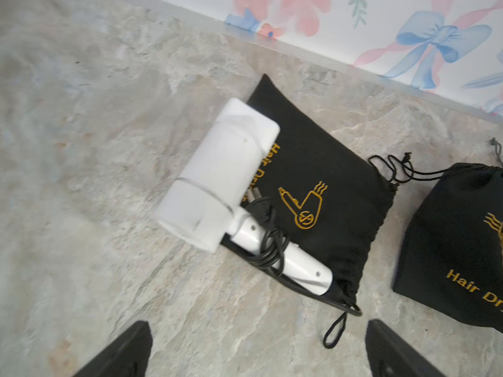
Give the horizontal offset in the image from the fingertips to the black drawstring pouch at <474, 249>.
10.9 inches right
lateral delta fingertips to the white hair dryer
2.0 inches left
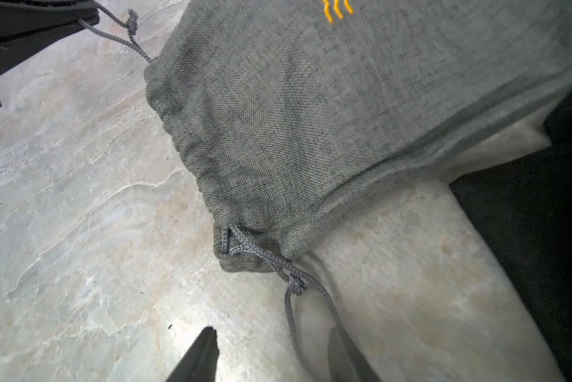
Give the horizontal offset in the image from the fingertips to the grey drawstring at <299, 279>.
0.5 inches right
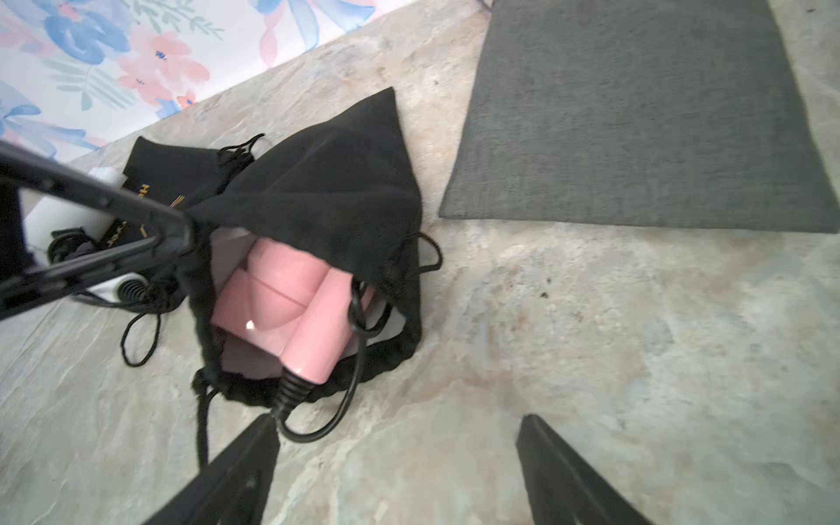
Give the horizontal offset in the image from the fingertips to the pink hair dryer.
2.9 inches left
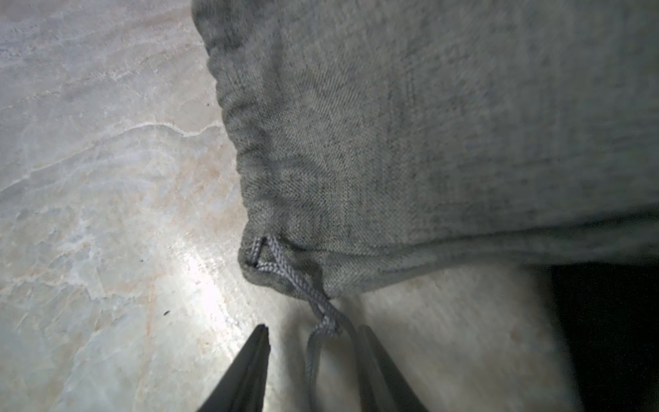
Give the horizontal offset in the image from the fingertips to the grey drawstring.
0.3 inches right
